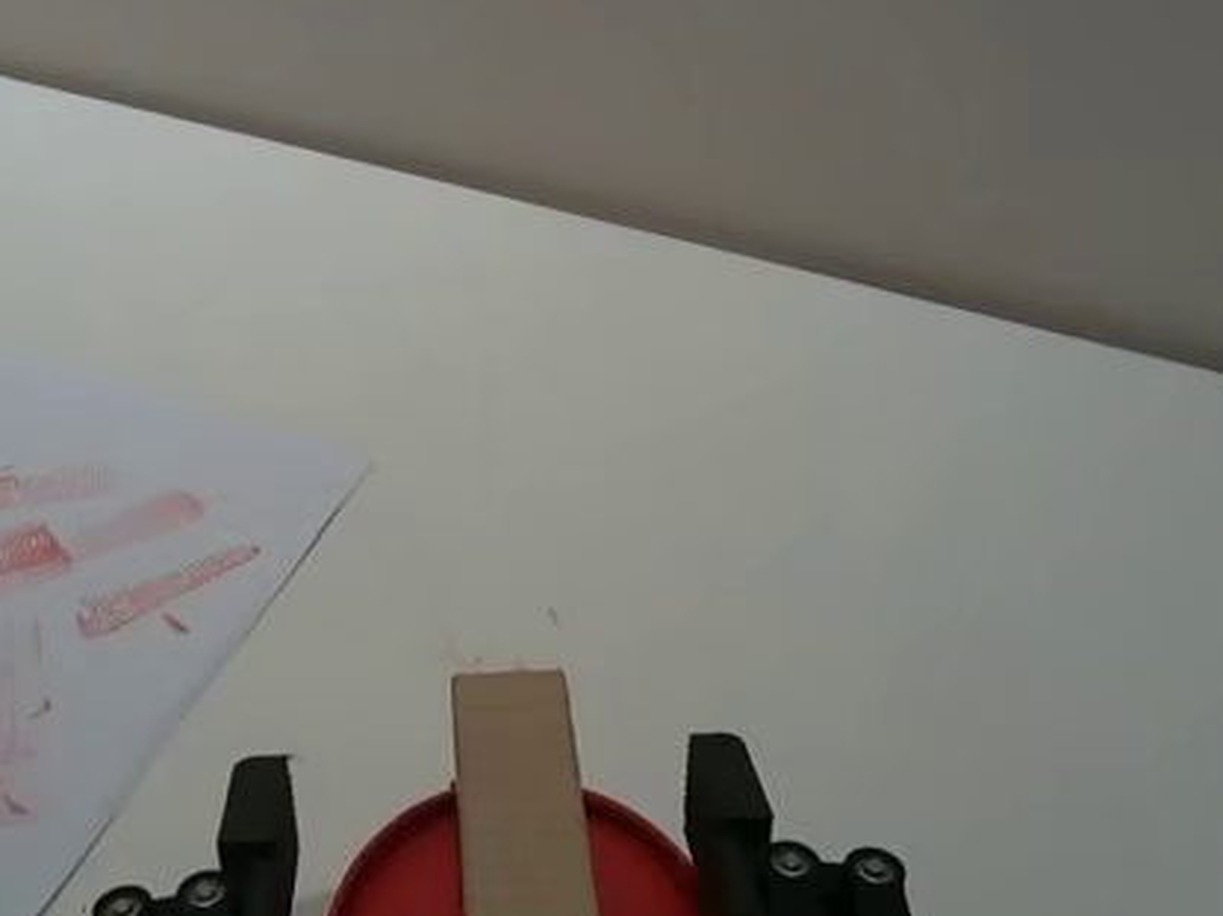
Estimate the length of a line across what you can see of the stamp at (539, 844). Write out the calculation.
Physical size ≈ 1.6 cm
Opposite edges: (460, 852), (587, 840)
Size in pixels = √((587 − 460)² + (852 − 840)²) = 128 px
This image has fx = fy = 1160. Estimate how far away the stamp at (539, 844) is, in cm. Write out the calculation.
Distance from the camera = focal length × physical size / size in pixels = 1160 × 1.6 / 128 = 14.5 cm
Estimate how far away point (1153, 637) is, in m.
0.249
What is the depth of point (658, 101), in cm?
37.2
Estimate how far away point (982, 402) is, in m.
0.302
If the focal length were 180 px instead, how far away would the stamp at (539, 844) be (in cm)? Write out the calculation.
Distance from the camera = focal length × physical size / size in pixels = 180 × 1.6 / 128 = 2.2 cm
